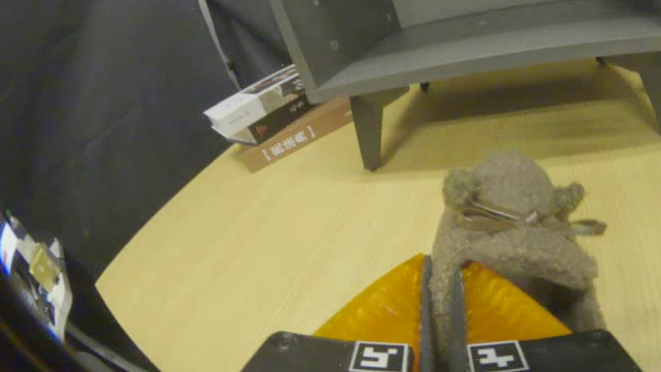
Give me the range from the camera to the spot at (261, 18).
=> 31 inches
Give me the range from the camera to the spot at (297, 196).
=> 15 inches
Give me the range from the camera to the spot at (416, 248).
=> 9 inches
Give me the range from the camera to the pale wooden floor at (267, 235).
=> 13 inches
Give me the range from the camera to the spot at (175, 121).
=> 35 inches
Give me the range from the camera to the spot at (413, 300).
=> 4 inches
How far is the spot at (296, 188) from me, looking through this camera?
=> 16 inches
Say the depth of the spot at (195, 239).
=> 16 inches
